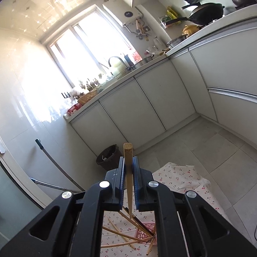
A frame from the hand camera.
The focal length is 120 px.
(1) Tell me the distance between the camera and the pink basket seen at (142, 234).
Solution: 10.8 inches
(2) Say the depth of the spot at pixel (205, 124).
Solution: 41.3 inches
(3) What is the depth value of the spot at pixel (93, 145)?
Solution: 50.5 inches
